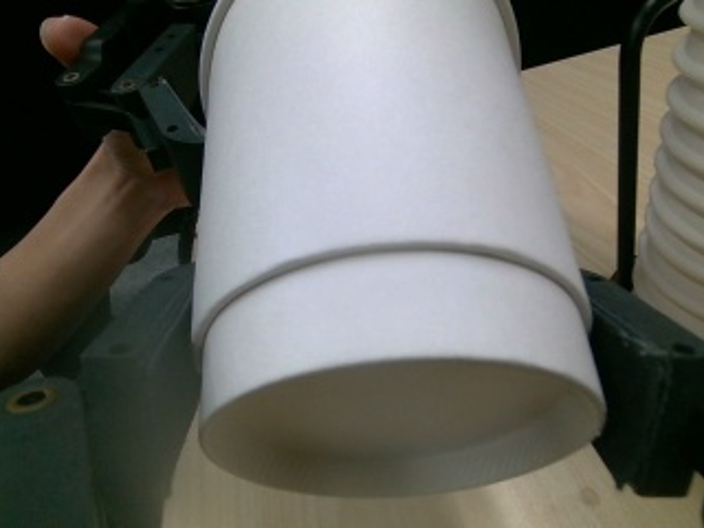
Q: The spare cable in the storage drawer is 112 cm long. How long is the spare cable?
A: 112 cm
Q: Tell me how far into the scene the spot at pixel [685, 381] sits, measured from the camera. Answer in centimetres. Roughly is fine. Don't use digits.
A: Seven centimetres
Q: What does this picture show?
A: A close-up of white paper cups held in a dark gripper above a light wood surface, with someone's arm at the left.
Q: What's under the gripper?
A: A light wood-grain surface is under the gripper.
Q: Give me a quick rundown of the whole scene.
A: White paper cups, apparently nested together, are held between dark gripper jaws with the open-looking recessed base facing the camera. A person's hand and forearm are on the left, and a ribbed off-white object stands on the right. There's a light wood surface below and a dark background behind.
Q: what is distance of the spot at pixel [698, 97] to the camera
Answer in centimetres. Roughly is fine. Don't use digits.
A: Fourteen centimetres
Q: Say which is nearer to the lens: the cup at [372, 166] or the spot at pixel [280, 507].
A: The cup at [372, 166]
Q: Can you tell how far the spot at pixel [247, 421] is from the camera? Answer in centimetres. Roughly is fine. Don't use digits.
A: Seven centimetres
